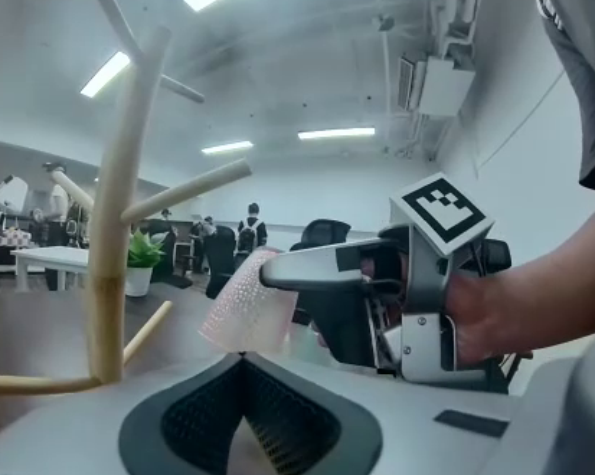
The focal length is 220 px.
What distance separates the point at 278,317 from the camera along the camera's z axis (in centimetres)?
17.6

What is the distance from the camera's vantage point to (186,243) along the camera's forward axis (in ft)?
17.132

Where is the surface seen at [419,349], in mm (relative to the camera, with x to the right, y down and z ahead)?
(89, 75, 141)

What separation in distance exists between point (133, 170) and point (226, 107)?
172.17 inches

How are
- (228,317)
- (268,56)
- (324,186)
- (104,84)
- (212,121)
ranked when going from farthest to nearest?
(324,186), (212,121), (268,56), (104,84), (228,317)

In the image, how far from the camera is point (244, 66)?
8.718 ft

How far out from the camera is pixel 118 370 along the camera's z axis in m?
0.083

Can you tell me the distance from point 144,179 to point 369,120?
480.9 centimetres

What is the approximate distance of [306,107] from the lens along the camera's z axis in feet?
11.864

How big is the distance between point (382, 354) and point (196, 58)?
3.731m

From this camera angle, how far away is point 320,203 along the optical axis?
4.832 m

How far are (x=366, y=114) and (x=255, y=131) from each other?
2.229 meters

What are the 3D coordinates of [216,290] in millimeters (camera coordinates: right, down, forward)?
(-739, 497, 1895)

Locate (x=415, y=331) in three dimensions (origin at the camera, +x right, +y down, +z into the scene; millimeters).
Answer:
(86, 64, 145)

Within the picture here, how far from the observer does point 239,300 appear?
17.0 cm

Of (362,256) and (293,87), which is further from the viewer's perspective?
(293,87)

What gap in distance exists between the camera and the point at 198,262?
4.918m

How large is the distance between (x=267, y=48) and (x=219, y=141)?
282.8cm

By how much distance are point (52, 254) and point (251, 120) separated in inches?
160.08

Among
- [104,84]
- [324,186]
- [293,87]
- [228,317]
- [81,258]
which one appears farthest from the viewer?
[324,186]

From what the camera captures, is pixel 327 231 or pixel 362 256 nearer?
pixel 362 256

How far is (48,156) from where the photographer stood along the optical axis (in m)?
2.044

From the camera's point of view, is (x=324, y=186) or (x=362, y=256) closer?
(x=362, y=256)
